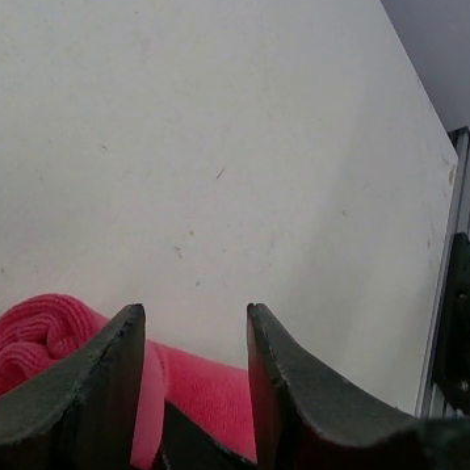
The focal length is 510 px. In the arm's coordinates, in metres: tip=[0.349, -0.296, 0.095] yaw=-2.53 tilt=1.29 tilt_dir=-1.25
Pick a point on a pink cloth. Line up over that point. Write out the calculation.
Pink cloth: at (46, 327)
Going straight down, the gripper lands at: (51, 336)
Offset right in the image ≈ -0.019 m
Offset up in the image ≈ -0.001 m
Image right, in the arm's axes = (cos(yaw), sin(yaw)) = (cos(-2.53), sin(-2.53)) = (-0.819, -0.574)
Image up, in the arm's axes = (-sin(yaw), cos(yaw)) = (0.574, -0.819)
Move = offset right * image right + offset up * image up = -0.019 * (-0.819, -0.574) + (-0.001) * (0.574, -0.819) = (0.015, 0.012) m
Target = tip + move = (0.349, -0.296) + (0.015, 0.012) = (0.364, -0.284) m
Length of the move = sqrt(0.015^2 + 0.012^2) = 0.019 m
Lined up already (within 0.02 m)? 0.019 < 0.02, so yes
